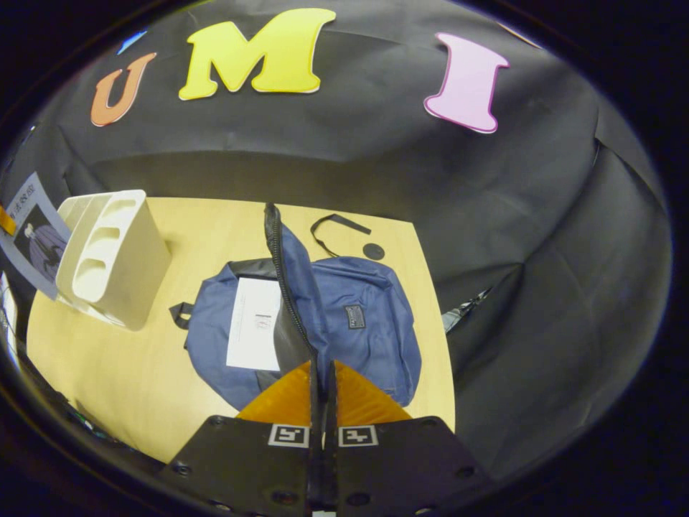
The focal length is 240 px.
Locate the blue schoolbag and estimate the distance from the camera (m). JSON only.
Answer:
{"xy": [369, 330], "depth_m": 0.366}

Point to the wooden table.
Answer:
(102,373)

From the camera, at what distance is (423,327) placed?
46.6 centimetres

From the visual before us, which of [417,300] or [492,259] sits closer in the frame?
[417,300]

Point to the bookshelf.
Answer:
(114, 258)

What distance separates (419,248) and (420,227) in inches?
3.71

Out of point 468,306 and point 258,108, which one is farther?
point 468,306

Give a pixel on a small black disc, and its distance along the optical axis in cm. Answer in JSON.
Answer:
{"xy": [373, 251], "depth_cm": 57.8}

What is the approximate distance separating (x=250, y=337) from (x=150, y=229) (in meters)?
0.309

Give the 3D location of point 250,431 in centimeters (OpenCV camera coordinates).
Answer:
(-3.2, 6.9, 5.7)

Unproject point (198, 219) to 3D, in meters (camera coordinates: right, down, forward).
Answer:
(-0.394, -0.133, 0.553)

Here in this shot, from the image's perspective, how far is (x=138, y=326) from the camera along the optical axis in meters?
0.304

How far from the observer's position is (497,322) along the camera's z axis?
710mm

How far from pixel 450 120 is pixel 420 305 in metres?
0.464

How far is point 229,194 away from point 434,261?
26.91 inches

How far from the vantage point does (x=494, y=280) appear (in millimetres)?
734

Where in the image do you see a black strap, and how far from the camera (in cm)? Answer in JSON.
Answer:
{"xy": [353, 225], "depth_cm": 62.5}

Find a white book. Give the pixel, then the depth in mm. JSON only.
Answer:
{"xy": [253, 334], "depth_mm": 356}

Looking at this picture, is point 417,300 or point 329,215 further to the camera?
point 329,215

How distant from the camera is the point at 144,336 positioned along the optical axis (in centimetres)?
30.8

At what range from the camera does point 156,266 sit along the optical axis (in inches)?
14.88

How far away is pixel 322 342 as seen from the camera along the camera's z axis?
0.138 m

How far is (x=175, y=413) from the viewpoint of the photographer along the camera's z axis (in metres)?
0.230
